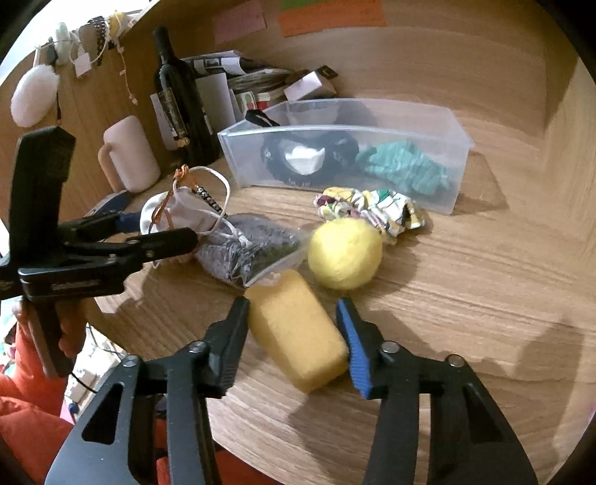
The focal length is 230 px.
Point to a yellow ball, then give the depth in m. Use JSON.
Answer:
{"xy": [345, 254], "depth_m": 0.126}

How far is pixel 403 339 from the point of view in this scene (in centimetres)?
11.3

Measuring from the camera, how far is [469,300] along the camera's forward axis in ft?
0.383

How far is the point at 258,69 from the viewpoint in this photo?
0.341m

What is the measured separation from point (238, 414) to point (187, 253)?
4.66 inches

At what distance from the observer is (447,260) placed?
0.472ft

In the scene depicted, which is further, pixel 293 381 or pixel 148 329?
pixel 148 329

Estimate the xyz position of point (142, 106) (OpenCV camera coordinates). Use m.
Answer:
(-0.320, -0.300, 0.344)

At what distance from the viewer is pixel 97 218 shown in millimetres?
154

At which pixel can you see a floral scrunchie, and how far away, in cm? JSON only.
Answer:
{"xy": [373, 213], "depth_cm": 16.1}

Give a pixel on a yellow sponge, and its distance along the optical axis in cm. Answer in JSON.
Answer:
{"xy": [298, 328], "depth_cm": 10.1}

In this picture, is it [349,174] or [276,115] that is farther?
[276,115]

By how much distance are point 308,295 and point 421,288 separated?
81mm

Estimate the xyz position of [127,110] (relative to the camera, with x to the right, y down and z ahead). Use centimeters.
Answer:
(-34.1, -28.4, 32.0)

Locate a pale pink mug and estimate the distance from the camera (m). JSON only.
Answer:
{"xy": [130, 153], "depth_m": 0.320}

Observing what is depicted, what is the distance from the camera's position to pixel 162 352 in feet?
0.427

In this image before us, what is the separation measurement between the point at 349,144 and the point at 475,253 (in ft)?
0.459

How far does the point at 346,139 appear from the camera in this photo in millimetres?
176

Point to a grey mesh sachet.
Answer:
[246, 250]

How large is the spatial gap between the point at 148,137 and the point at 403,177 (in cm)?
48.8

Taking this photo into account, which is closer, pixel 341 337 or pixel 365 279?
pixel 341 337

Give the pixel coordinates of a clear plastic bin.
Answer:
(428, 116)

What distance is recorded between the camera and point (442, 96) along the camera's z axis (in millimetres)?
272
